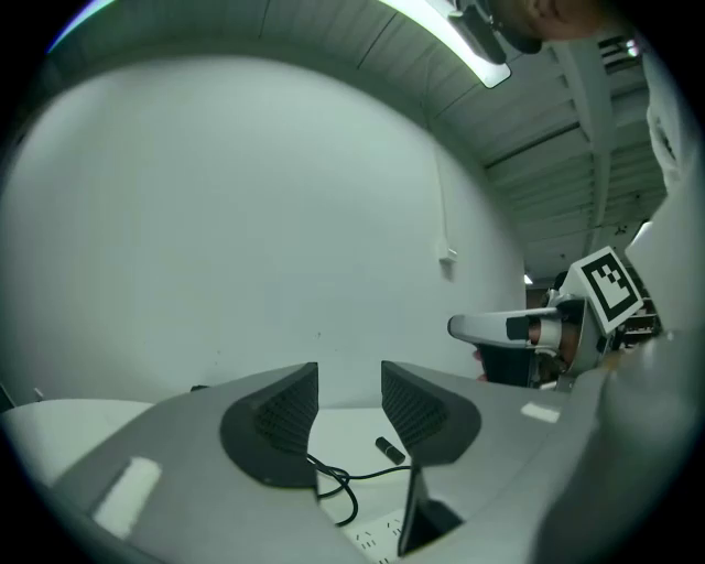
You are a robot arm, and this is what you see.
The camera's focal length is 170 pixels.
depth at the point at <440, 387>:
6.6 cm
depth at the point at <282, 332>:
38.0 cm
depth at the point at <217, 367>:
30.2 cm
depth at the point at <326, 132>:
46.9 cm
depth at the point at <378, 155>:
55.9 cm
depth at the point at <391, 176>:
57.5 cm
